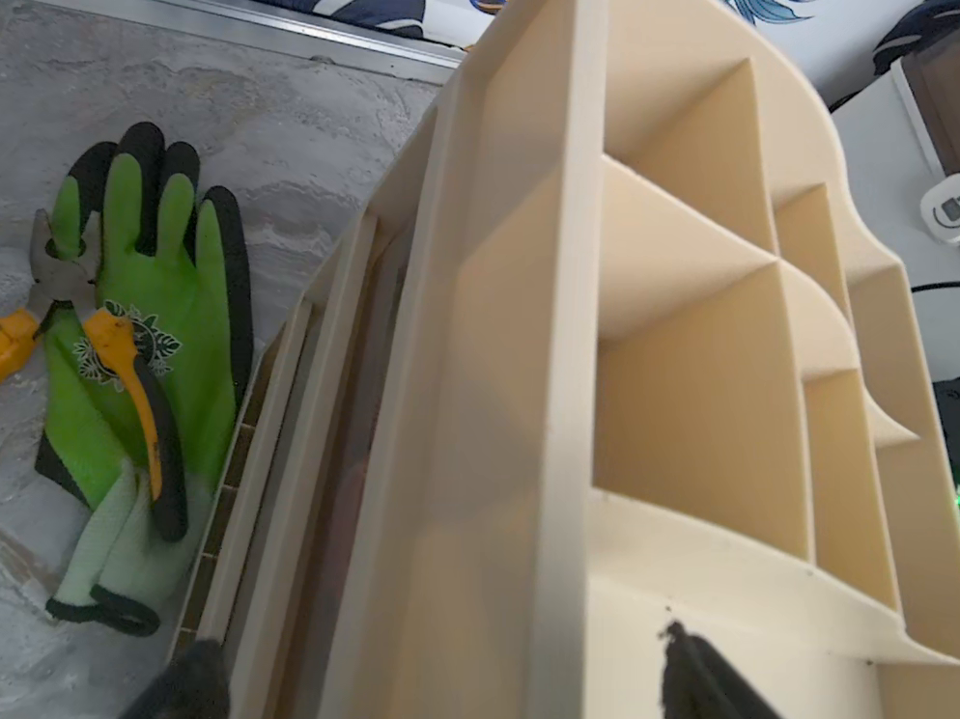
Find how much the beige organizer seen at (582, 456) is above or below the end effector axis, per the wrist camera. In cm, please. Use a full sentence.
Answer:
Seen from the wrist camera, the beige organizer sits off the gripper axis vertically, at 3.2cm up.
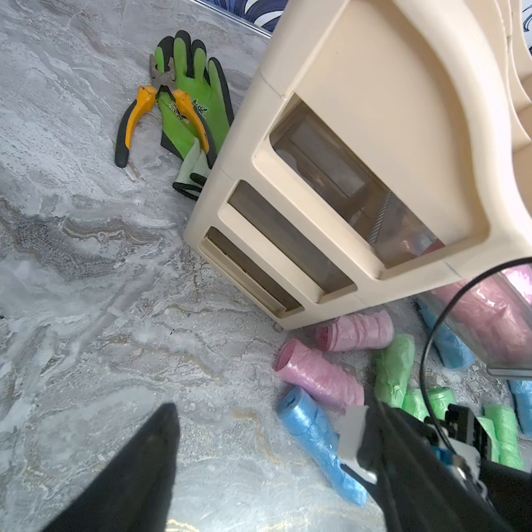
Find how much the organizer seen at (384, 145) is above or below the end effector axis, per the wrist camera. In cm, please. Use a full sentence.
Answer:
Seen from the wrist camera, the organizer seen at (384, 145) sits off the gripper axis vertically, at 6.6cm up.
